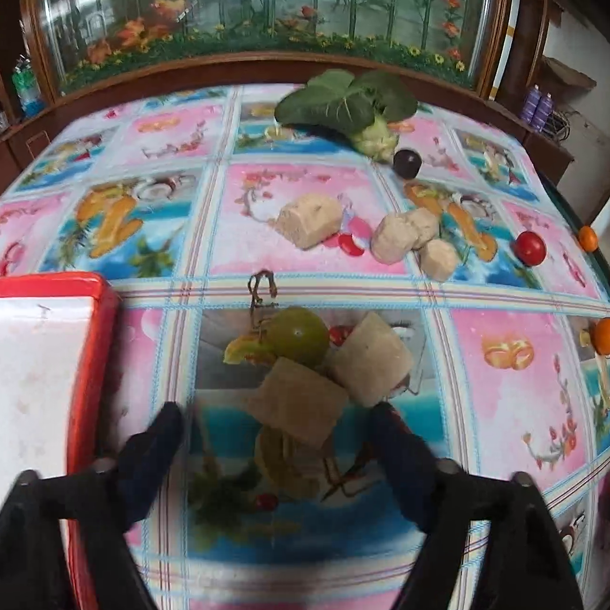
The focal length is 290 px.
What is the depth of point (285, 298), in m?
0.16
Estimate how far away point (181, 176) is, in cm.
21.6
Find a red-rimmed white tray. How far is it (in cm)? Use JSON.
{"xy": [46, 372], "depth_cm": 12.9}
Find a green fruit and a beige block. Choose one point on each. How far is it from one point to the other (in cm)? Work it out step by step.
Green fruit: pixel (295, 333), depth ≈ 12.1 cm
Beige block: pixel (372, 361), depth ≈ 10.6 cm
Gap in the image plane ≈ 3.0 cm
Depth gap = 12.1 - 10.6 = 1.5 cm
Straight-line distance = sqrt(gap in the image plane^2 + depth gap^2) = sqrt(3.0^2 + 1.5^2) = 3.4 cm
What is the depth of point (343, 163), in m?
0.23
